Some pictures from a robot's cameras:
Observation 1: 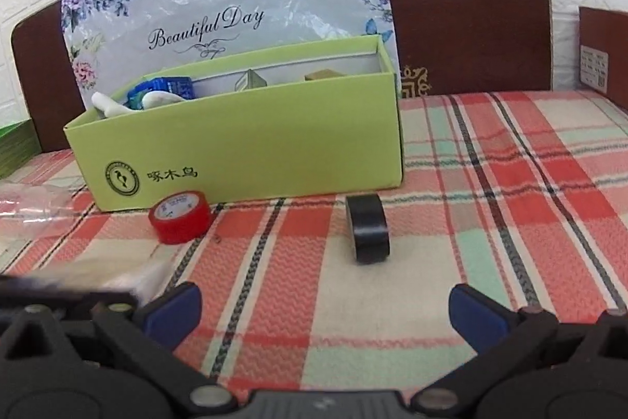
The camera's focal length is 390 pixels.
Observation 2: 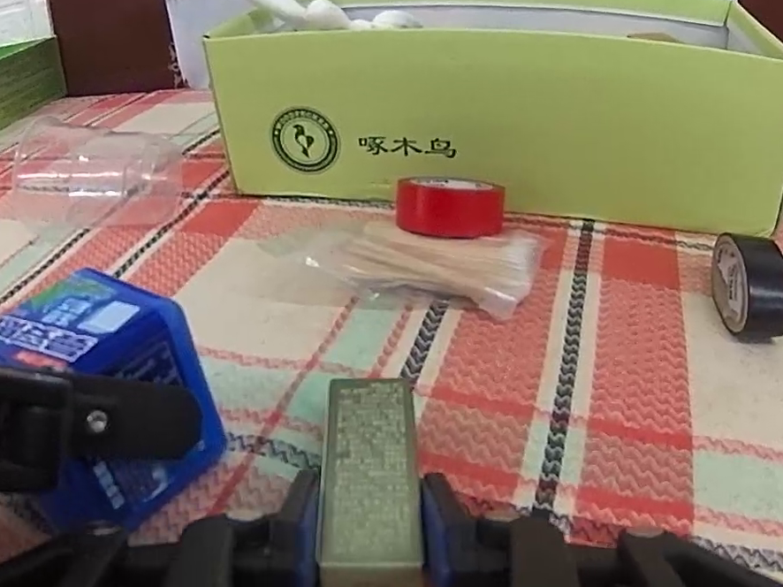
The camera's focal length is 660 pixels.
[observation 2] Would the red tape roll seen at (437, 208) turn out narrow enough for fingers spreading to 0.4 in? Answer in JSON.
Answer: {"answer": false}
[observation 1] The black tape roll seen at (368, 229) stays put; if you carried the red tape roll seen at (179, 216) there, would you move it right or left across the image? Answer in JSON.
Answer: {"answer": "right"}
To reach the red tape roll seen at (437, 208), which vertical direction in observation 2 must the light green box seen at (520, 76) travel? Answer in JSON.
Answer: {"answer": "down"}
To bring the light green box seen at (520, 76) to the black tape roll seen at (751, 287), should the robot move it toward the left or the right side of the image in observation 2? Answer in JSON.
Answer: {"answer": "right"}
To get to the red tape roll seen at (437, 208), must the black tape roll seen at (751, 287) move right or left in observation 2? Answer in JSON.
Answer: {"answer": "left"}
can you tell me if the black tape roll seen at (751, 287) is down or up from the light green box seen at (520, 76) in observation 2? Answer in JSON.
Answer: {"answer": "down"}
